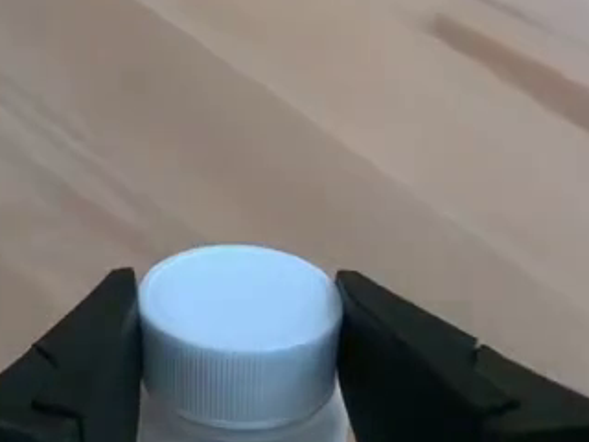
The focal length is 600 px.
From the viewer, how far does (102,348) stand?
7.2 centimetres

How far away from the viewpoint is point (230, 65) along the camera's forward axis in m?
0.186

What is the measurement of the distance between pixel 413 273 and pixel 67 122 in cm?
11.4

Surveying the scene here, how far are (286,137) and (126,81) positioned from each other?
5.5 cm

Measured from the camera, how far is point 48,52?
7.34 inches

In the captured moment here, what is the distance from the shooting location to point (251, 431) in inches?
3.59

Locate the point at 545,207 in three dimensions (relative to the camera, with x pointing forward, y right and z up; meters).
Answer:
(0.179, 0.068, 0.004)

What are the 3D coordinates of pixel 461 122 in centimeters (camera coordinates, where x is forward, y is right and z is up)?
(18.3, 4.7, 2.9)

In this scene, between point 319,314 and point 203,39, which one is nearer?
point 319,314

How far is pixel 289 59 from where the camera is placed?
0.186 meters

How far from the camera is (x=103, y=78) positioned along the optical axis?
0.185m

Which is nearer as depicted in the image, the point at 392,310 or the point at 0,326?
the point at 392,310

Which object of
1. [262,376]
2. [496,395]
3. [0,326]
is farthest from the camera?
[0,326]

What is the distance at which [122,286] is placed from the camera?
0.310 ft

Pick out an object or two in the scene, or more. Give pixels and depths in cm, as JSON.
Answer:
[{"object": "white-capped pill bottle", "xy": [238, 332], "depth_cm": 9.1}]

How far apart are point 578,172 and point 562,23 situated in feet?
0.150

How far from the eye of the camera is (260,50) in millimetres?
187

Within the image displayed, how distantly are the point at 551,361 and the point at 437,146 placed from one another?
6.4 cm
